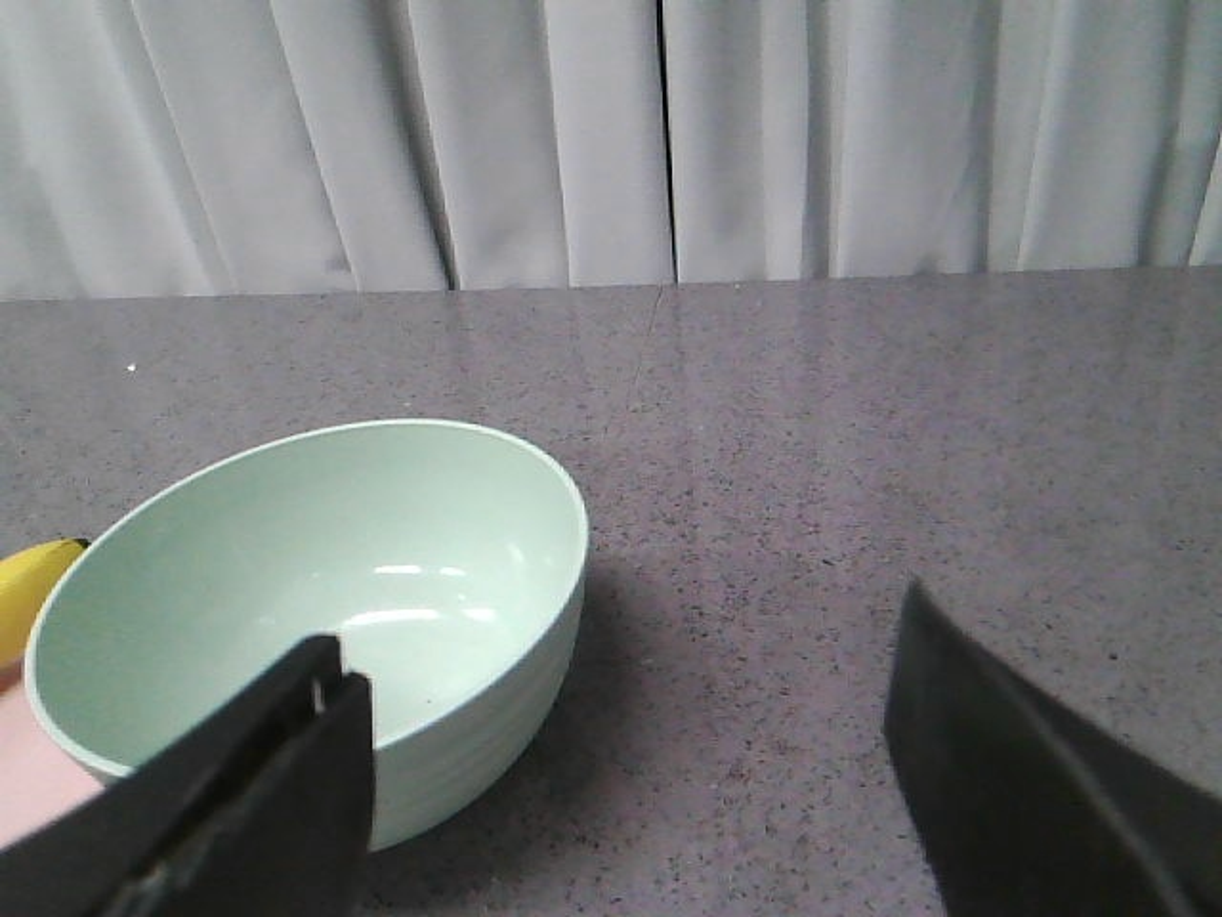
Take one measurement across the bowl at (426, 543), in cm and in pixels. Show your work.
True size ~ 19.4 cm
Edges: (86, 551), (564, 672)
Size in the image = sqrt((564 - 86)**2 + (672 - 551)**2) = 493 px
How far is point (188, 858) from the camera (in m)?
0.073
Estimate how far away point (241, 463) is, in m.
0.418
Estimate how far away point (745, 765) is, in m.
0.370
